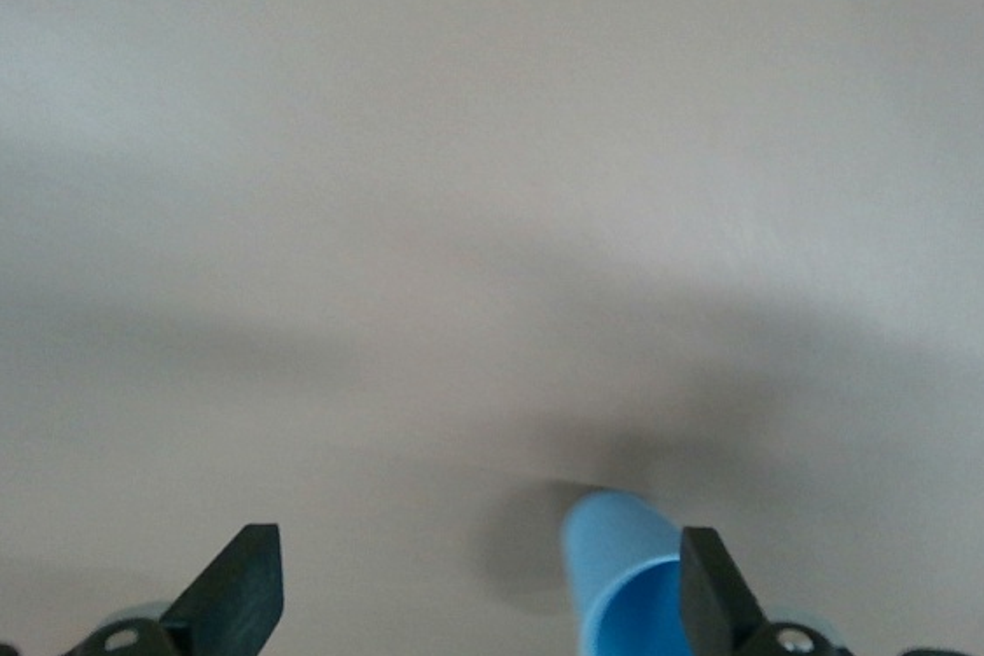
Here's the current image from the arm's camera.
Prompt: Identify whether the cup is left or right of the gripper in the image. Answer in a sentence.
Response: With the gripper as reference, the cup sits to the right.

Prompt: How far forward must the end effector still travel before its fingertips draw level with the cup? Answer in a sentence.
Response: Only counting the approach direction, the cup is forward of the fingertip plane by 15.4 cm.

